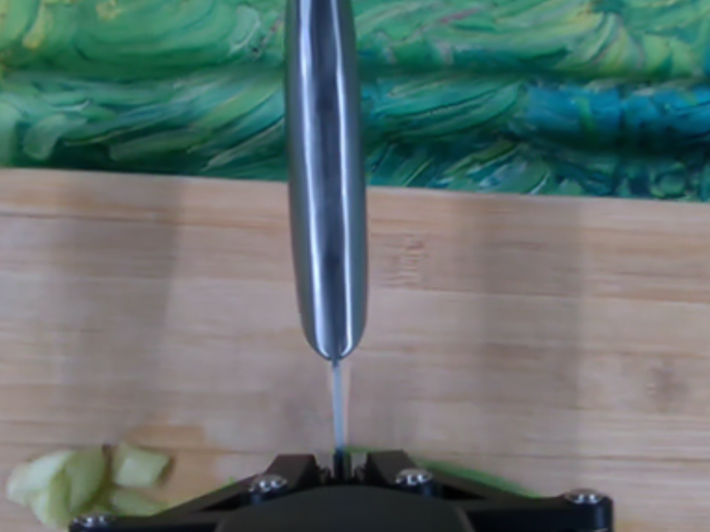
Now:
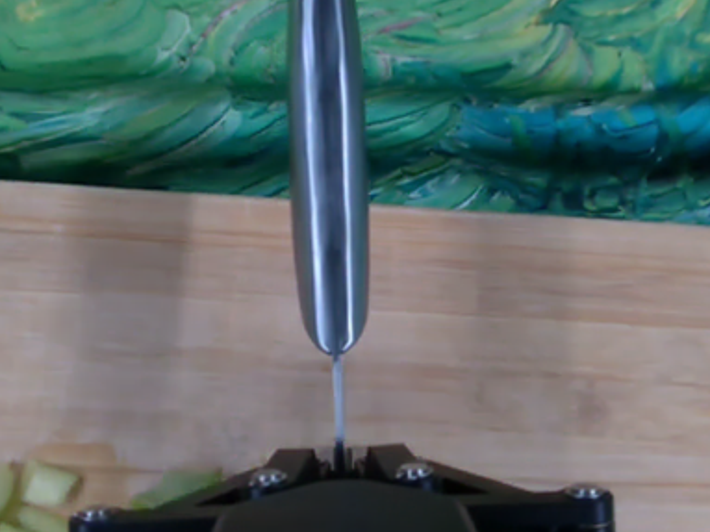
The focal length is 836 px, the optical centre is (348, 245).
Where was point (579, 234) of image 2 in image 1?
[649, 216]
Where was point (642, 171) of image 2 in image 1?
[706, 155]
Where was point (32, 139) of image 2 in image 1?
[122, 129]
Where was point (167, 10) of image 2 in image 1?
[237, 6]
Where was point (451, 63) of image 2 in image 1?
[515, 57]
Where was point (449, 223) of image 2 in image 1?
[521, 206]
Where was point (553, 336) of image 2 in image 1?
[629, 315]
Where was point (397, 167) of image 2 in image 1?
[467, 154]
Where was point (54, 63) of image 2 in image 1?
[135, 61]
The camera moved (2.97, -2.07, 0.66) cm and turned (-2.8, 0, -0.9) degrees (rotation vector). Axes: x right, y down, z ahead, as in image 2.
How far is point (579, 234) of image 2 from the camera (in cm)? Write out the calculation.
In image 1: (649, 216)
Lens distortion: small
With the camera's turn undone = (649, 216) rotated by (2.8, 0, 0.9) degrees = (651, 180)
Disparity in x = 651 − 579 = 72 px
Pixels from centre = 651 − 348 = 303 px
Depth = (focal length × move right − pixels from centre × move ahead) / disparity = (836 × 2.97 − 303 × 0.66) / 72 = (2482.92 − 199.98) / 72 = 2282.94 / 72 = 31.7 cm
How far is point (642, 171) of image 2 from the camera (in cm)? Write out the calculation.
In image 1: (706, 155)
Lens distortion: small
With the camera's turn undone = (706, 155) rotated by (2.8, 0, 0.9) degrees = (710, 119)
Disparity in x = 710 − 642 = 68 px
Pixels from centre = 710 − 348 = 362 px
Depth = (focal length × move right − pixels from centre × move ahead) / disparity = (836 × 2.97 − 362 × 0.66) / 68 = (2482.92 − 238.92) / 68 = 2244 / 68 = 33.0 cm
